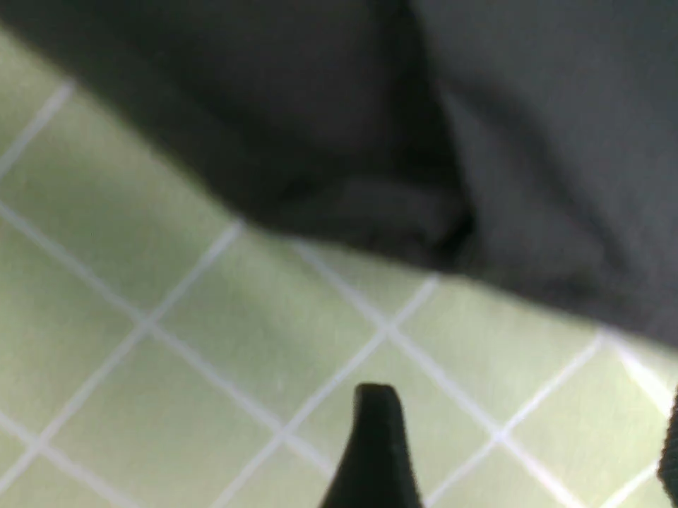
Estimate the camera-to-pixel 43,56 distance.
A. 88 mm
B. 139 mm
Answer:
B
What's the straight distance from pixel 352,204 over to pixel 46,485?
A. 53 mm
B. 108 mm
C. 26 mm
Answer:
B
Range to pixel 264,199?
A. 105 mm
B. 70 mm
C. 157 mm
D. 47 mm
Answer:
C
